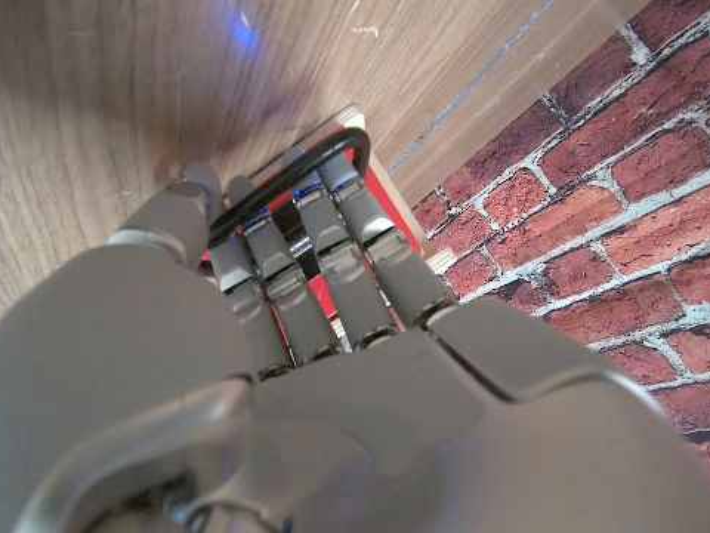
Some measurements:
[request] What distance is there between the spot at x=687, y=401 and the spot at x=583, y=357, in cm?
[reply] about 63.1 centimeters
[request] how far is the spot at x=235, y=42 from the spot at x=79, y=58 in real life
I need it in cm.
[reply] about 5.3 centimeters
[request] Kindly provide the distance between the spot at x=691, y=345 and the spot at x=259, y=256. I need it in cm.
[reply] about 61.0 centimeters
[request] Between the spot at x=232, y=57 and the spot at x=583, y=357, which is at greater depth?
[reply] the spot at x=232, y=57
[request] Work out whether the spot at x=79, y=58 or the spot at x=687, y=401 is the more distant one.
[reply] the spot at x=687, y=401
